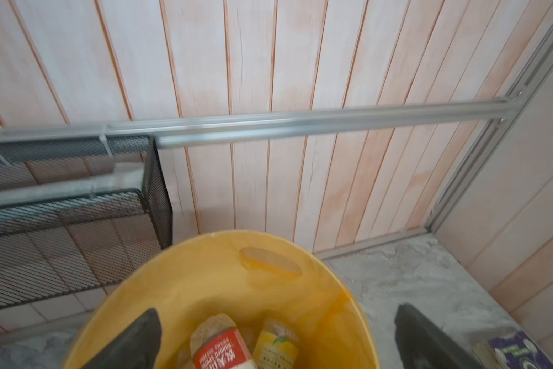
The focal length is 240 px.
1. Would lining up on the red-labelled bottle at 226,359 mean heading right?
no
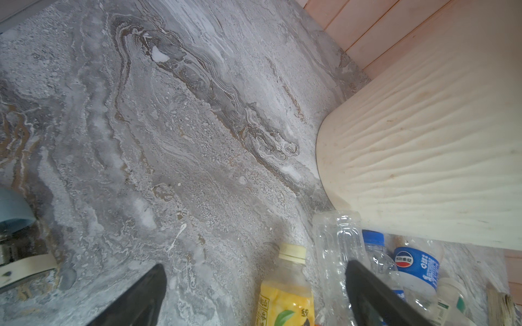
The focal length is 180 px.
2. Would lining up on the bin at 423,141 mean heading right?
yes
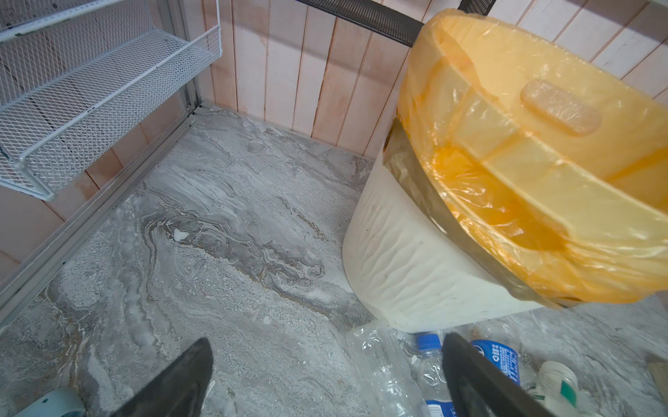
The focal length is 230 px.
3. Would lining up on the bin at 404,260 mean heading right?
yes
